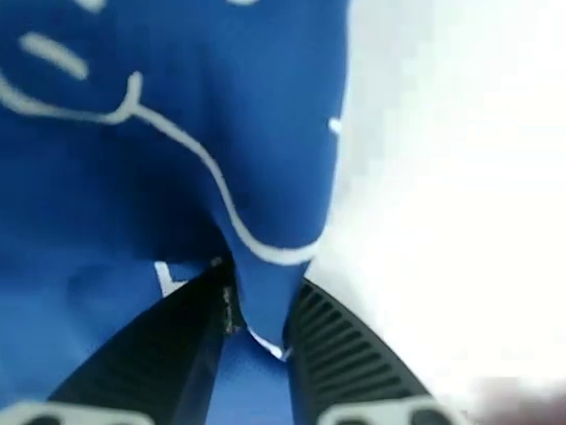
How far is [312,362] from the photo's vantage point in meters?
0.094

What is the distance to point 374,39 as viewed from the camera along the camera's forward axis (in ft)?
0.285

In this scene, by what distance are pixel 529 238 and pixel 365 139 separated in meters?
0.045

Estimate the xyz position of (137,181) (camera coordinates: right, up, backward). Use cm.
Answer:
(-3.6, 0.8, -11.6)

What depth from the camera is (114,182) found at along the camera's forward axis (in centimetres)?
11.7

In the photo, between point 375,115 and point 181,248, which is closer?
point 375,115

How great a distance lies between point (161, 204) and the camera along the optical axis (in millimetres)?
120

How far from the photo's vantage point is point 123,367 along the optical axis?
0.292ft

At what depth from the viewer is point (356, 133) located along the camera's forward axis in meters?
0.099

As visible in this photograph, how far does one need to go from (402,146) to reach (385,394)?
4.9 cm

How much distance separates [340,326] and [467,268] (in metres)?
0.037

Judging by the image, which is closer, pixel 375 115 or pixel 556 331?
pixel 375 115

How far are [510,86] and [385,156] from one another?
2.7 centimetres

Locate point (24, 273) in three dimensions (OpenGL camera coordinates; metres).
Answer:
(-0.072, -0.017, -0.132)

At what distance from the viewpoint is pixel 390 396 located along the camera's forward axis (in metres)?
0.084

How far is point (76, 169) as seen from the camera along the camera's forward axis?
11.6 cm

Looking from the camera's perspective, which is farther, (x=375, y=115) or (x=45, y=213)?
(x=45, y=213)

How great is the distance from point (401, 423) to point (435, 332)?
64mm

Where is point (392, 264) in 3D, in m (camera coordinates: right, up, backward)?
(0.028, -0.013, -0.121)

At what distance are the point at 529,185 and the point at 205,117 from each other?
7.1 cm

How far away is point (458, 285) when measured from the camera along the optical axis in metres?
0.122
